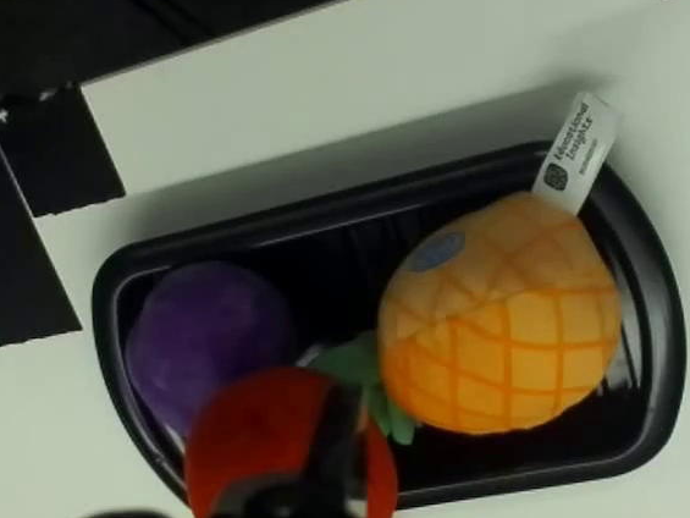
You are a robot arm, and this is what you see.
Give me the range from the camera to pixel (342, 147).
385 millimeters
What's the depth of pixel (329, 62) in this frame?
374 millimeters
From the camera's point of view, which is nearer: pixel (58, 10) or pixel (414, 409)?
pixel (414, 409)
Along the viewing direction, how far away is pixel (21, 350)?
467 millimeters
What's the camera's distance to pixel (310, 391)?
335 millimeters
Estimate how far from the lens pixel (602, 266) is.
325 millimeters
